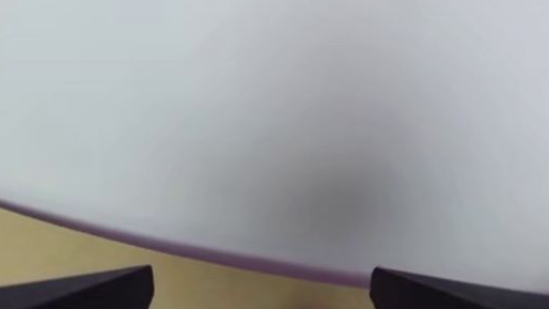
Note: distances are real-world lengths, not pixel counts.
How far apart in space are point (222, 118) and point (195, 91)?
0.080ft

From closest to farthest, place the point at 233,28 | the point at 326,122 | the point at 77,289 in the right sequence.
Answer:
the point at 77,289 → the point at 233,28 → the point at 326,122

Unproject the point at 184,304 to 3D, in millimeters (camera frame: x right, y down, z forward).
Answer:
(-69, 114, 261)

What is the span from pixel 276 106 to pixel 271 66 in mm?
27

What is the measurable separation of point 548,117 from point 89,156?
0.344 m

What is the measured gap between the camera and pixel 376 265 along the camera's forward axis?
35.8 cm

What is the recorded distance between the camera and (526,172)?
278 mm

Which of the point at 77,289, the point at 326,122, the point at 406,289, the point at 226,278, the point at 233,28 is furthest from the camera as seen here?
the point at 226,278

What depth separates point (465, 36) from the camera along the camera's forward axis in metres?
0.187

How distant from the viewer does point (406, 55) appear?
0.195 metres

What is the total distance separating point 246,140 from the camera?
231 millimetres

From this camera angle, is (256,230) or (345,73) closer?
(345,73)

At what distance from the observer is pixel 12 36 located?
0.523ft

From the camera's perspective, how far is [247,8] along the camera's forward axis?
0.171 meters

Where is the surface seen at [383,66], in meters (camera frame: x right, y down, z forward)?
(0.062, -0.051, 0.201)

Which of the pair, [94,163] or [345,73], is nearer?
[345,73]

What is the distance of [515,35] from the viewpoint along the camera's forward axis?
0.185 meters

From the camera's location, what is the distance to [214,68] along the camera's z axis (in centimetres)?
19.4

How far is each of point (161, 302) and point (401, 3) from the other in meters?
0.255

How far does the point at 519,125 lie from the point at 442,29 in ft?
0.385

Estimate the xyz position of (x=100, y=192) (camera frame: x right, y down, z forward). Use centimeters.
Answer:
(-12.9, 2.7, 25.3)

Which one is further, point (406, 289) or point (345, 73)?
point (345, 73)

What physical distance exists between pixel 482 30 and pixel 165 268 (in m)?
0.281
